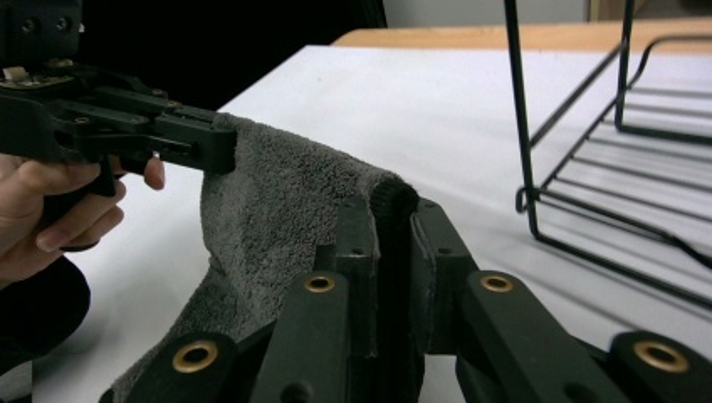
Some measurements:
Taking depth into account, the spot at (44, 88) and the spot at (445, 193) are 0.24 meters apart.
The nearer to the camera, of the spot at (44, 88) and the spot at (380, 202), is the spot at (380, 202).
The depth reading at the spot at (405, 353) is 0.09 meters.
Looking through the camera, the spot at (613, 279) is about 0.18 meters away.
